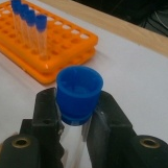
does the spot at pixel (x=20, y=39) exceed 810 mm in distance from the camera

No

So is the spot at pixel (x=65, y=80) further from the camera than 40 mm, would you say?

Yes

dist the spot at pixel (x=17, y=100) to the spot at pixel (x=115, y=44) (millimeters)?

231 mm

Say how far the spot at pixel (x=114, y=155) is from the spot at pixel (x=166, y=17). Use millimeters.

2023 mm

